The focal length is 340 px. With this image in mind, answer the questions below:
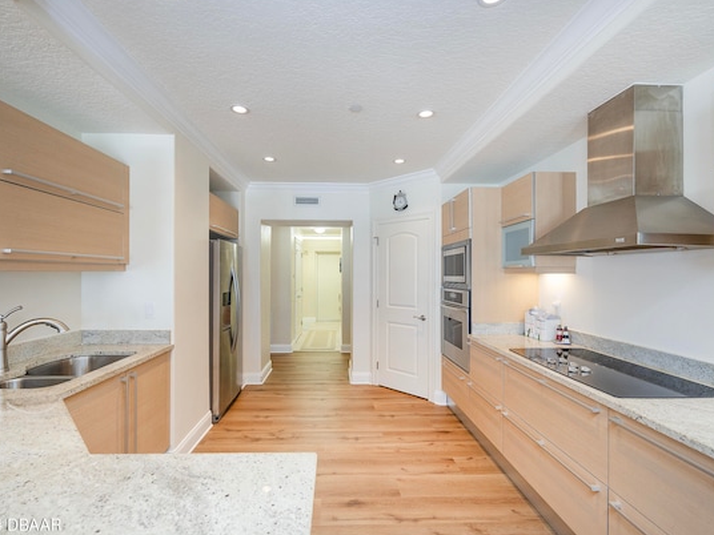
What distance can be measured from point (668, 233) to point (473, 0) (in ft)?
4.26

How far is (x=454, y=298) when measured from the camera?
323cm

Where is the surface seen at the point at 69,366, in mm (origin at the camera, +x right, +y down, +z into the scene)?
(-1717, 599, 2194)

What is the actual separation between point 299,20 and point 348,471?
8.95 ft

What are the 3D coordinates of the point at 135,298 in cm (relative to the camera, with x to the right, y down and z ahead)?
(-155, 22, 253)

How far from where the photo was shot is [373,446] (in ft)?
9.13

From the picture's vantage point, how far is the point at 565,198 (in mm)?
2409

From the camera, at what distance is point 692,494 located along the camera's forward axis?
1.03 metres

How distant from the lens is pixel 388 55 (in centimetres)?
178

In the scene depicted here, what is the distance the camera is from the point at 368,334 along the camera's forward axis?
14.5 feet

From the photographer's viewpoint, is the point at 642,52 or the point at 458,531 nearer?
the point at 642,52

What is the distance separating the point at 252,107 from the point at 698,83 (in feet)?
8.37

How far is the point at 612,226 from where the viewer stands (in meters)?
1.60

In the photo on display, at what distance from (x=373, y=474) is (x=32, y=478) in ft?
6.68

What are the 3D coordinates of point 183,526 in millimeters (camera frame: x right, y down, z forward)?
(-313, 473, 650)

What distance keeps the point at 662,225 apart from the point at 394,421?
265 centimetres

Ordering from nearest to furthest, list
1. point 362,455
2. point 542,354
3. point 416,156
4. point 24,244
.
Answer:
1. point 24,244
2. point 542,354
3. point 362,455
4. point 416,156

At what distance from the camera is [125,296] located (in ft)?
8.31

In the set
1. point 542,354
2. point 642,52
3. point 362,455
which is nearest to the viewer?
point 642,52

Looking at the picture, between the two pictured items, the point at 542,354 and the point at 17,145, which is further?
the point at 542,354

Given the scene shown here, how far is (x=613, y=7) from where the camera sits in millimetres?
1305

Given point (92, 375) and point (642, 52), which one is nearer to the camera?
point (642, 52)

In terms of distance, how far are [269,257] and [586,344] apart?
404cm
